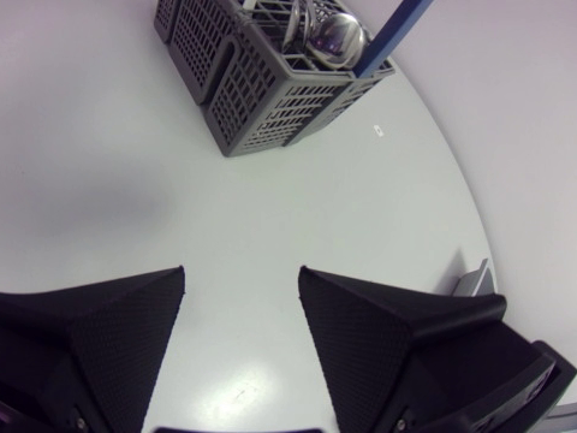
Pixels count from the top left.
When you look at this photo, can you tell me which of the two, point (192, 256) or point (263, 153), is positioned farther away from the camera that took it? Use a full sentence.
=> Between point (192, 256) and point (263, 153), the one lying at greater depth is point (263, 153).
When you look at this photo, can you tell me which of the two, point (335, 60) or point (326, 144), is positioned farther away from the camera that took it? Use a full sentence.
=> Between point (335, 60) and point (326, 144), the one lying at greater depth is point (326, 144).
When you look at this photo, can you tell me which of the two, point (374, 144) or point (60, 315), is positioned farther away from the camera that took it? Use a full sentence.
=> Between point (374, 144) and point (60, 315), the one lying at greater depth is point (374, 144).
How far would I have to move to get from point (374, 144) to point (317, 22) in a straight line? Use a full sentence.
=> The Euclidean distance from point (374, 144) to point (317, 22) measures 0.247 meters.
